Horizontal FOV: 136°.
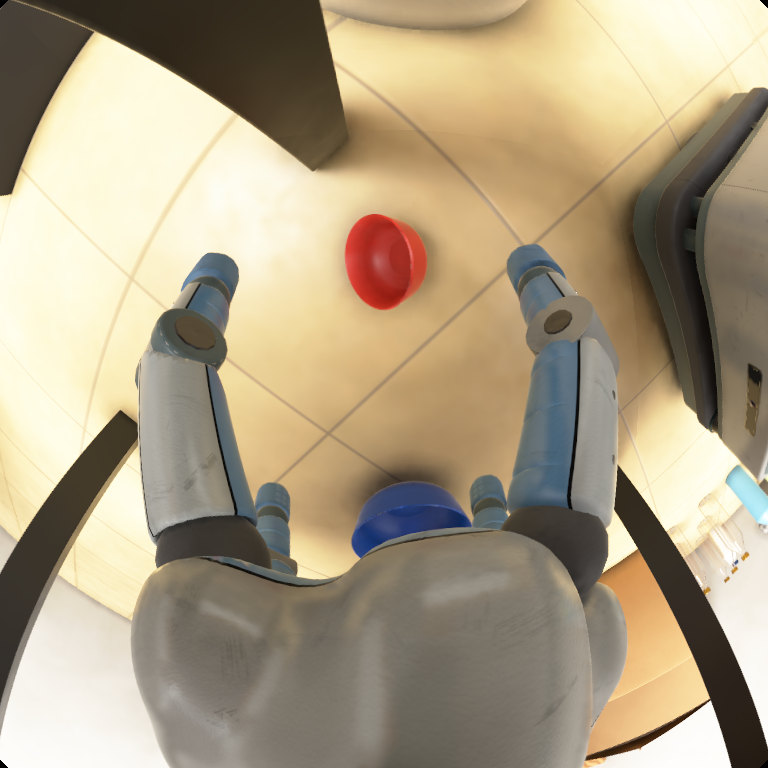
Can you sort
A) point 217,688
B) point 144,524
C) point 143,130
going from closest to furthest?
point 217,688 → point 143,130 → point 144,524

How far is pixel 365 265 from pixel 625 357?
0.406 m

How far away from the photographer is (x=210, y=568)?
0.036 m

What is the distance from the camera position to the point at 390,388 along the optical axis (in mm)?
404

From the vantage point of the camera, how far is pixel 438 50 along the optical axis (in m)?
0.207

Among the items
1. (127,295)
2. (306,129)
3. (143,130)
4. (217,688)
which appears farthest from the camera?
(127,295)

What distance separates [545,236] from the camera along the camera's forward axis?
0.316 metres

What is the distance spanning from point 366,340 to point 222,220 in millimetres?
216

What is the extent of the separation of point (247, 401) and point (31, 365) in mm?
480

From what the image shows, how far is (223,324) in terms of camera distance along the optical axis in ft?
0.298

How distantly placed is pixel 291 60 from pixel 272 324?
295mm

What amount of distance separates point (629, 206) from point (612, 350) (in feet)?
1.331

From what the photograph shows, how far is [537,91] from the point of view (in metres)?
0.227

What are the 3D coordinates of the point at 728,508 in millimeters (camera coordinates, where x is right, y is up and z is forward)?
(1692, -612, 848)

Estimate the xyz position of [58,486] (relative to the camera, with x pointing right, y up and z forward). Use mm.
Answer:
(-409, -129, 244)

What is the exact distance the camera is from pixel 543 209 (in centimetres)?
30.0

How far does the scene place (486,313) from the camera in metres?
0.362

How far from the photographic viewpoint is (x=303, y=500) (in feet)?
1.643

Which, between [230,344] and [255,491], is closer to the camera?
[230,344]

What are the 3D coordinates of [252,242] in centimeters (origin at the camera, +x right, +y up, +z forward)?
(-14.2, 15.2, 30.6)

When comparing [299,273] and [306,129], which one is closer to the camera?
[306,129]

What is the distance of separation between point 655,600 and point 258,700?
4.055ft

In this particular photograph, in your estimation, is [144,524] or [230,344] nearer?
[230,344]
